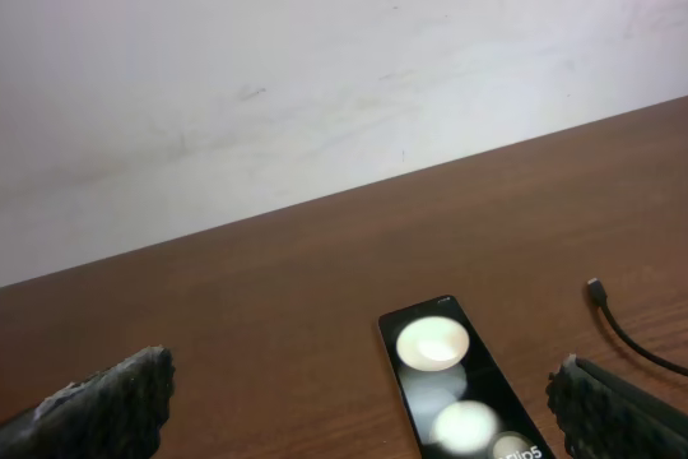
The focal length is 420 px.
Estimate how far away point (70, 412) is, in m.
0.065
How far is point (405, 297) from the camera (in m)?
0.385
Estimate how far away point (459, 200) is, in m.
0.519
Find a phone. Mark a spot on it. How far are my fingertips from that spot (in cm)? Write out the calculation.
Where the fingertips would meet: pixel (367, 376), depth ≈ 9.5 cm
Phone: pixel (470, 422), depth ≈ 25.9 cm
Ahead = object depth − fingertip depth = 25.9 − 9.5 = 16.4 cm
Right of the fingertips ≈ 6.3 cm
Down from the fingertips ≈ 8.7 cm
Straight-line distance = √(ahead² + right² + down²) = √(16.4² + 6.3² + 8.7²) = 19.6 cm
